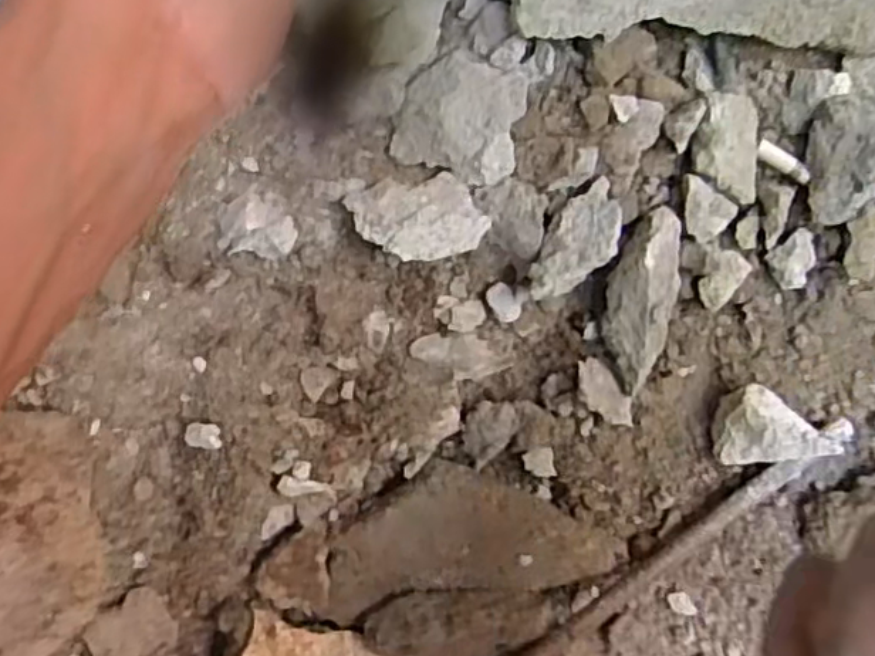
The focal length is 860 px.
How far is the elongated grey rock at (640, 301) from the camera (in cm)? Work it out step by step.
Edge pixels: (667, 206), (628, 395)
Actual size ≈ 8.1 cm
Size in the image = √((667 - 628)² + (395 - 206)²) = 193 px
Depth = focal length · actual size / size in the image = 860 · 8.1 / 193 = 36.1 cm
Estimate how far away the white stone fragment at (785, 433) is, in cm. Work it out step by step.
Edge pixels: (710, 434), (850, 422)
Actual size ≈ 5.9 cm
Size in the image = √((850 - 710)² + (434 - 422)²) = 141 px
Depth = focal length · actual size / size in the image = 860 · 5.9 / 141 = 36.0 cm
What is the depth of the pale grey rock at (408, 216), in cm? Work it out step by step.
Edge pixels: (356, 231), (487, 215)
Actual size ≈ 5.5 cm
Size in the image = √((487 - 356)² + (231 - 215)²) = 132 px
Depth = focal length · actual size / size in the image = 860 · 5.5 / 132 = 35.8 cm
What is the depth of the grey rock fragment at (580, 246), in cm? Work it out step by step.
Edge pixels: (527, 277), (621, 206)
Actual size ≈ 4.8 cm
Size in the image = √((621 - 527)² + (277 - 206)²) = 118 px
Depth = focal length · actual size / size in the image = 860 · 4.8 / 118 = 35.0 cm
